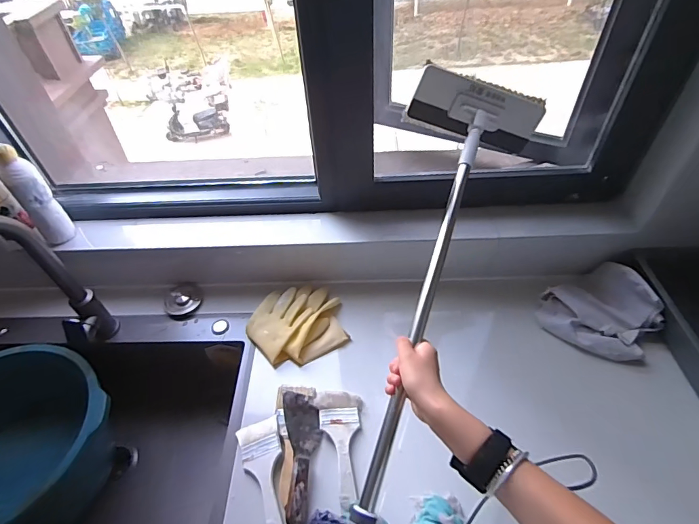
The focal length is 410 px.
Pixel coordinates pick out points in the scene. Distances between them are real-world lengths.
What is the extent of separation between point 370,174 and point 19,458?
972 mm

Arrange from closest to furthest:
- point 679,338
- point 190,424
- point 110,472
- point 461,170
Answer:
point 461,170, point 679,338, point 110,472, point 190,424

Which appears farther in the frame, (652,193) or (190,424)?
(190,424)

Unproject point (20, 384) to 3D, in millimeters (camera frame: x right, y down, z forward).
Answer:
(-756, 278, 928)

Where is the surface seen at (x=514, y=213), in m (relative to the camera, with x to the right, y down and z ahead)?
(0.381, -0.116, 0.956)

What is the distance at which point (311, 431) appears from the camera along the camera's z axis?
71.3 centimetres

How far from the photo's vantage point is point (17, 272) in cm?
94.4

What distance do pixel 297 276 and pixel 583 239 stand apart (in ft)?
2.21

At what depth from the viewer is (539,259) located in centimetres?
94.9

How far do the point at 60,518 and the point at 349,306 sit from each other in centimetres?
71.0

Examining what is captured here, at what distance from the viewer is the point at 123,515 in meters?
0.90

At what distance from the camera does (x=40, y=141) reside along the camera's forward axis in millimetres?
939

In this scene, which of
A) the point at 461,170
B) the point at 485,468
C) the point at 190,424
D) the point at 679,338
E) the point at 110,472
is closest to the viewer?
the point at 485,468

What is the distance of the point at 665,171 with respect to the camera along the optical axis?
79.5 cm

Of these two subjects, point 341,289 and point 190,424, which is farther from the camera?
point 190,424

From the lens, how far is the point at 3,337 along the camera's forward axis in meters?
0.94

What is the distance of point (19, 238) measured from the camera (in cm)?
65.1

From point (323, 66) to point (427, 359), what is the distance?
1.634 ft

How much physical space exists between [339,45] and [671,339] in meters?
0.81

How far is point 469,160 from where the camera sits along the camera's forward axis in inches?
26.25

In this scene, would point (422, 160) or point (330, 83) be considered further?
point (422, 160)

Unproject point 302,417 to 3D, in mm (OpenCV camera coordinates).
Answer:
(-82, 266, 715)

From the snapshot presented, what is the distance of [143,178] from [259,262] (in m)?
0.42
